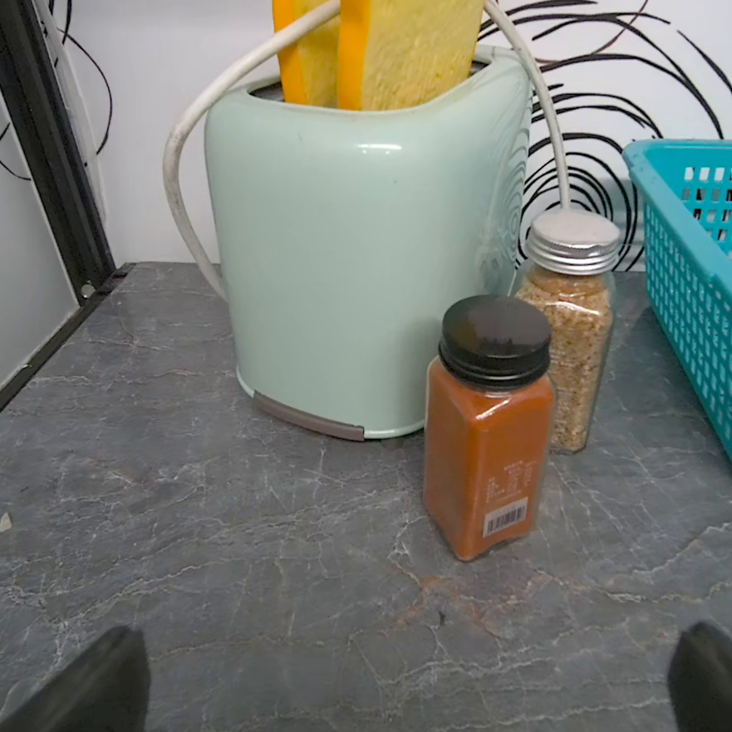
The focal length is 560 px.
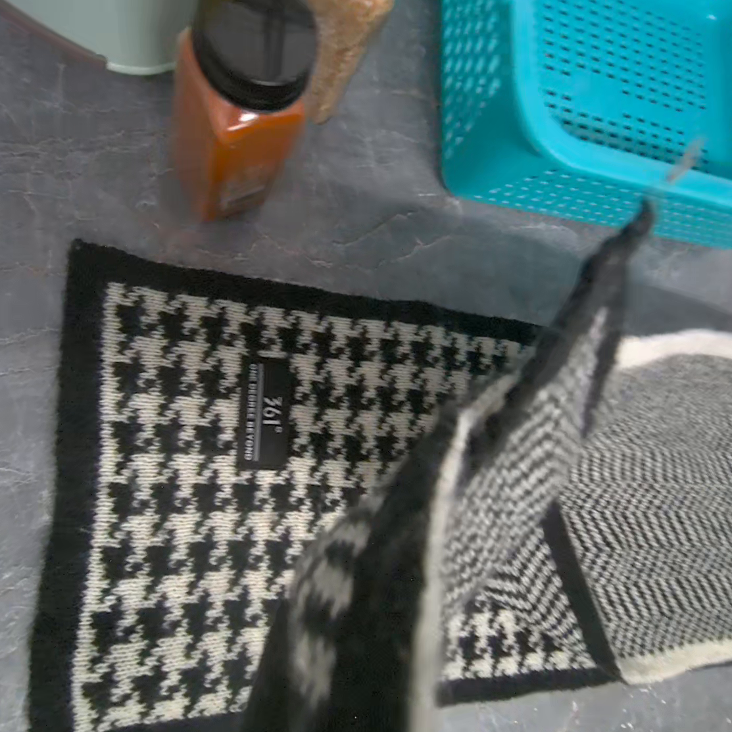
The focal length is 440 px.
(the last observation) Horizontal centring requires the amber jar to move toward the right.
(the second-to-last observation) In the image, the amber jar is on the right.
